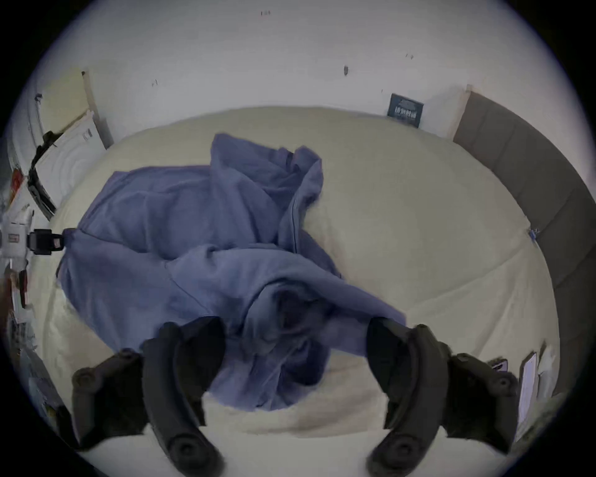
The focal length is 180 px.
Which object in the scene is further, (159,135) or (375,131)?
(159,135)

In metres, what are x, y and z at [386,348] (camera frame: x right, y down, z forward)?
(0.047, 0.058, 0.075)

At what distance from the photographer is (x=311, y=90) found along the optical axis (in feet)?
1.960

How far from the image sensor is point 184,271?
119 millimetres

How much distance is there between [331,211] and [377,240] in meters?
0.070

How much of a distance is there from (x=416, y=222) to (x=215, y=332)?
0.266 m

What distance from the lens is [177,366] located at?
4.7 cm

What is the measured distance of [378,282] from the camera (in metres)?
0.168

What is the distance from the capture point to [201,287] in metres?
0.114

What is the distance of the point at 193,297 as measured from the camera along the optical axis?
11.5cm

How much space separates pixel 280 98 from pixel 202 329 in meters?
0.890

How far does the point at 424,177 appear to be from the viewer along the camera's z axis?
0.291 metres

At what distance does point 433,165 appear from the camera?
334 millimetres

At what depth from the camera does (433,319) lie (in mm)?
139

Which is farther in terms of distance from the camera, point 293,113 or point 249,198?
point 293,113

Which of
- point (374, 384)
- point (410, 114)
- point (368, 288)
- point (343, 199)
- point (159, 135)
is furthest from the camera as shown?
point (410, 114)

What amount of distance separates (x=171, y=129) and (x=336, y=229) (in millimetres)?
836

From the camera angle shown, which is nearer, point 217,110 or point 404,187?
point 404,187

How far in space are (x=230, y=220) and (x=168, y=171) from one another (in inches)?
9.80

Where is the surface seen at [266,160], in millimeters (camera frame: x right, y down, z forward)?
(-40, -98, 205)

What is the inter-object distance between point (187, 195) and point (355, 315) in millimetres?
264

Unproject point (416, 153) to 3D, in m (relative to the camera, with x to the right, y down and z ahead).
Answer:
(0.311, -0.224, 0.363)

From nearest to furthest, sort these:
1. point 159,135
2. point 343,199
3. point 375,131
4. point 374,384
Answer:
point 374,384 < point 343,199 < point 375,131 < point 159,135
